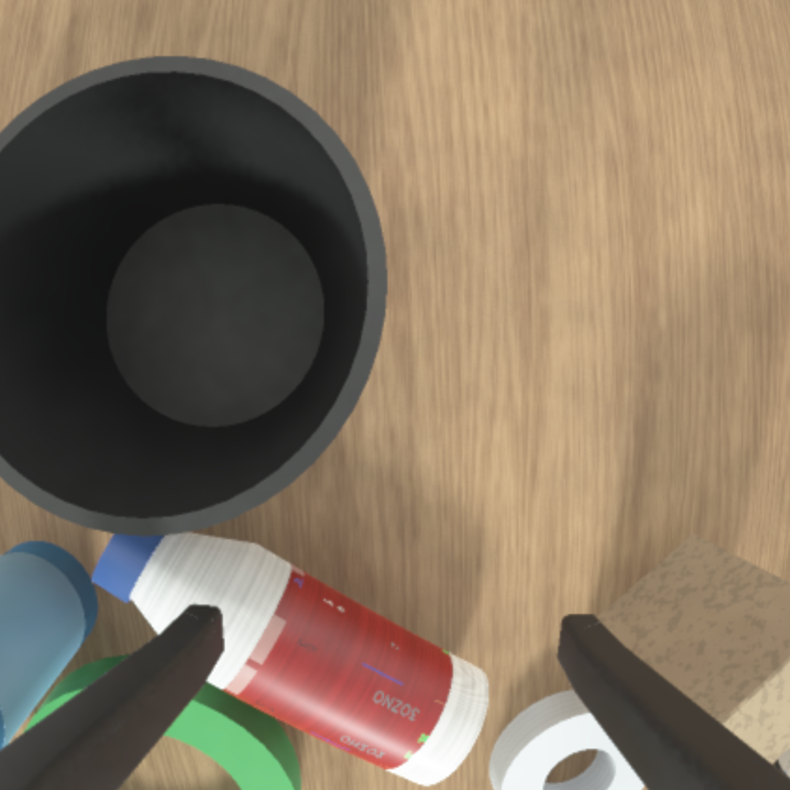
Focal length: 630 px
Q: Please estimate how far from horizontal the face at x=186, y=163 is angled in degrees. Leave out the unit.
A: 83
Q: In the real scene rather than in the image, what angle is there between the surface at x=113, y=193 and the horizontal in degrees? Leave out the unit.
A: 83
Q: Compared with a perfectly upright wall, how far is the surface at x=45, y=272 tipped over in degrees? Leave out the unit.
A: 6
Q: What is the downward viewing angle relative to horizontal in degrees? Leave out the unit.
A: 83
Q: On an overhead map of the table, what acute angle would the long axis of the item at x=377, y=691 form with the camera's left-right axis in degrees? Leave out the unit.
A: 33
